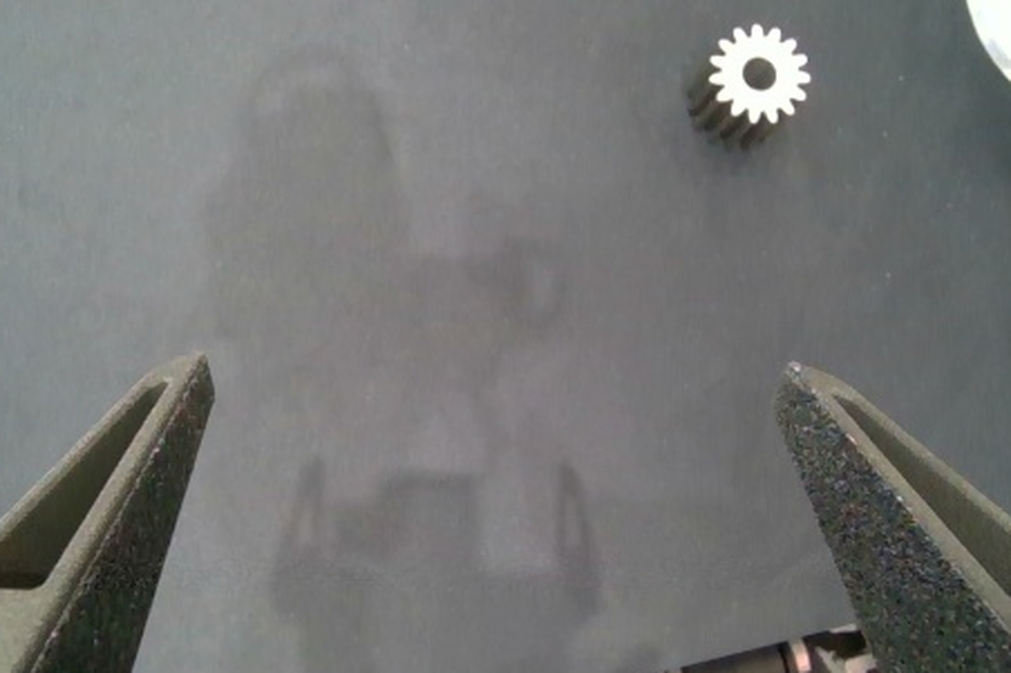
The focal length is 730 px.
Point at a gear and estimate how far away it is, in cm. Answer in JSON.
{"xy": [743, 92], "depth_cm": 30.0}
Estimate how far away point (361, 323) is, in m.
0.313
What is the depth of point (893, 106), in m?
0.330
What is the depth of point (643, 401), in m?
0.316
